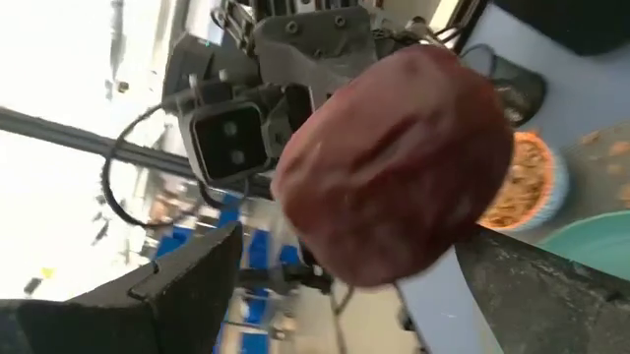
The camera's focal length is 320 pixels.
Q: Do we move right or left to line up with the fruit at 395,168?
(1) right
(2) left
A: (1)
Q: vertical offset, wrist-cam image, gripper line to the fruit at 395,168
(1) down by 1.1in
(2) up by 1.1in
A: (2)
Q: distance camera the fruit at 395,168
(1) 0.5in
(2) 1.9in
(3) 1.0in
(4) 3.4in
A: (4)
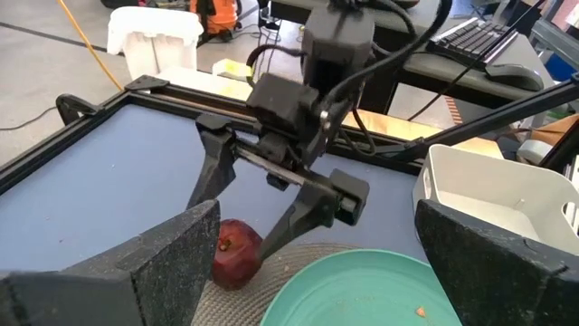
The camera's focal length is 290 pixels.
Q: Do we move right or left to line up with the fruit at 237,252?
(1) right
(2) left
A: (2)
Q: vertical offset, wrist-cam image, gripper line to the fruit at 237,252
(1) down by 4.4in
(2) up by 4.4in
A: (1)
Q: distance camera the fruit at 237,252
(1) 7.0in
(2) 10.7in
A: (2)
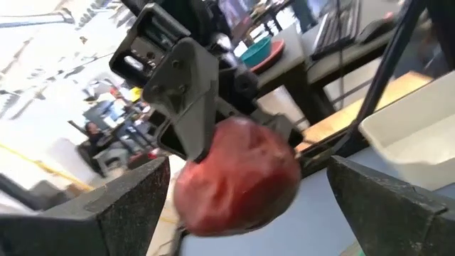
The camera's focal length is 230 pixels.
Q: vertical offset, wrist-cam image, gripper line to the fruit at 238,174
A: Down by 0.1in
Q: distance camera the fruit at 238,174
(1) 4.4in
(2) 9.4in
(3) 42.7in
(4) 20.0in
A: (1)
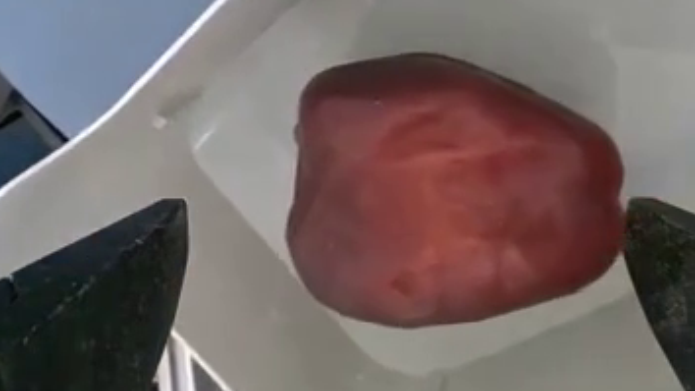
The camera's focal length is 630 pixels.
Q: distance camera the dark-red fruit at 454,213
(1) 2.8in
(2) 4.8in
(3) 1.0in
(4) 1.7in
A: (2)
